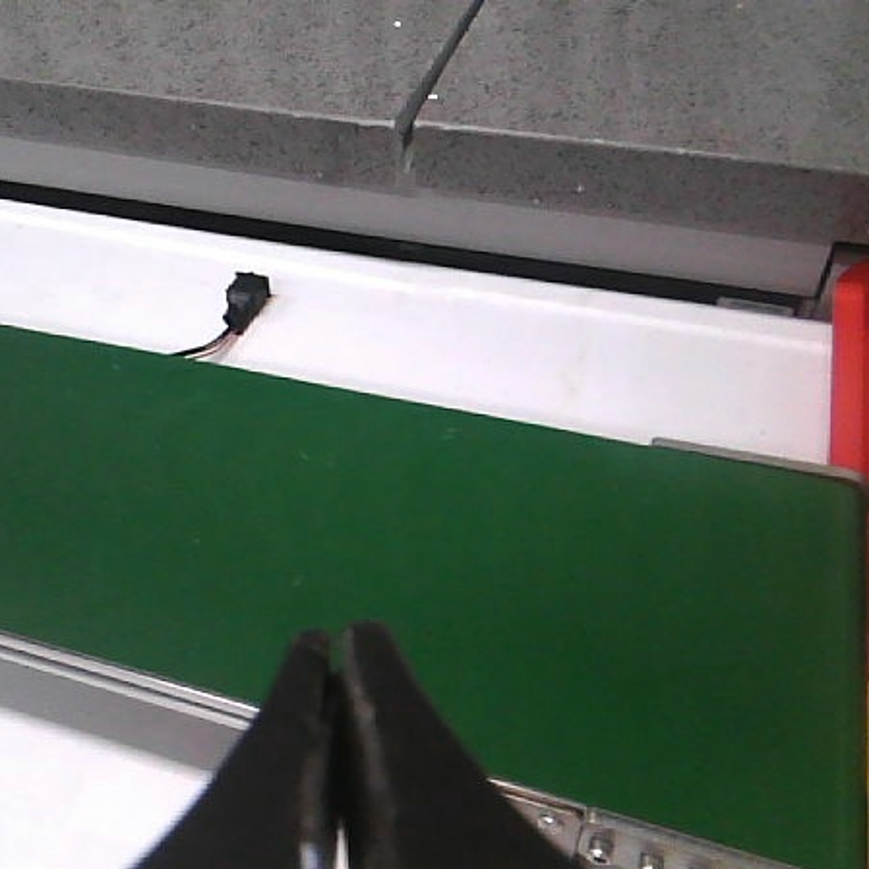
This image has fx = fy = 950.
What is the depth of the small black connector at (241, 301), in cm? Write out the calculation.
Physical size ≈ 3.8 cm
Endpoints: (226, 326), (260, 274)
Apparent size = sqrt((260 - 226)^2 + (326 - 274)^2) = 62 px
Distance from the camera = focal length * physical size / apparent size = 950 * 3.8 / 62 = 58.2 cm
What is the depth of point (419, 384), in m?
0.508
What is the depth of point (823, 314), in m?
0.511
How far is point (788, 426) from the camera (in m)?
0.464
